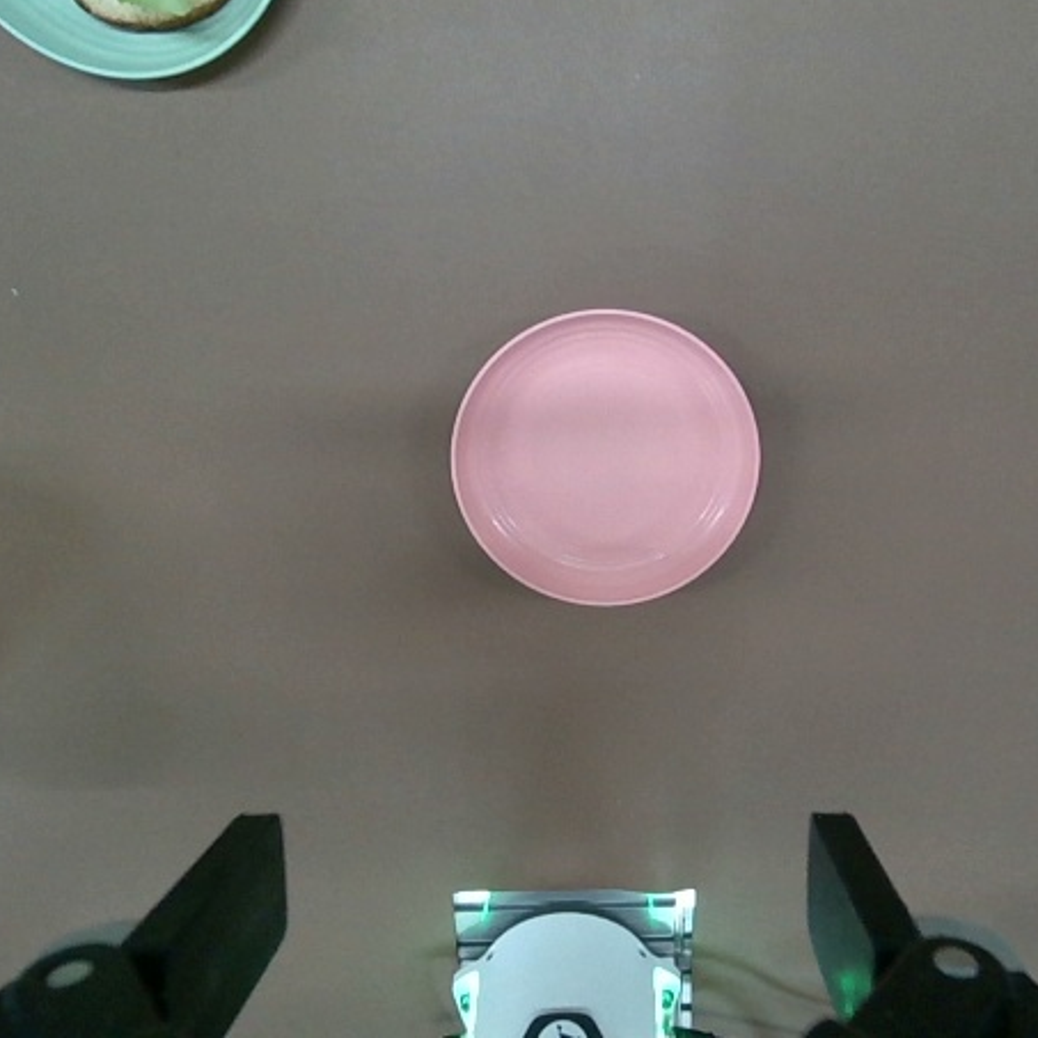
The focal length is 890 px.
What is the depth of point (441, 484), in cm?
59.7
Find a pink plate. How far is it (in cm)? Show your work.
Pixel: (606, 447)
Endpoints: (452, 457), (759, 457)
Apparent span = 759 - 452 = 307 px
Actual span ~ 19.7 cm
Distance from the camera = focal length * actual span / apparent span = 890 * 19.7 / 307 = 57.1 cm
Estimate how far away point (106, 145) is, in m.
0.522
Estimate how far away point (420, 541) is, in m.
0.610
